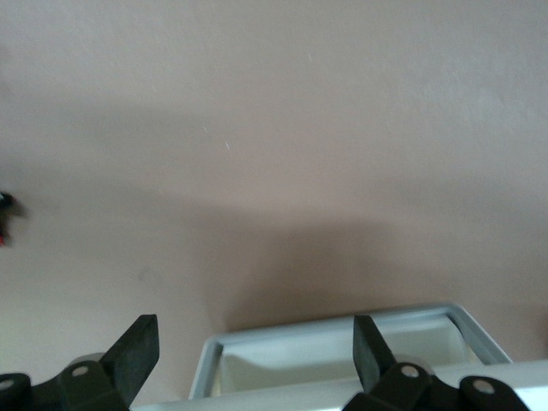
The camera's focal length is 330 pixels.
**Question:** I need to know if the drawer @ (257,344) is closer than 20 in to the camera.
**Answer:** Yes

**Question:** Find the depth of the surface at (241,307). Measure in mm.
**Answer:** 377 mm

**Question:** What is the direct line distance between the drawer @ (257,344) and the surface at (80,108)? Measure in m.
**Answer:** 0.301 m

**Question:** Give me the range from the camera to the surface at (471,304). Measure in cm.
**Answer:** 36.1 cm

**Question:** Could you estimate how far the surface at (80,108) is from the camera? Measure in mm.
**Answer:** 316 mm

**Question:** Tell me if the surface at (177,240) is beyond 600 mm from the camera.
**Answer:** No

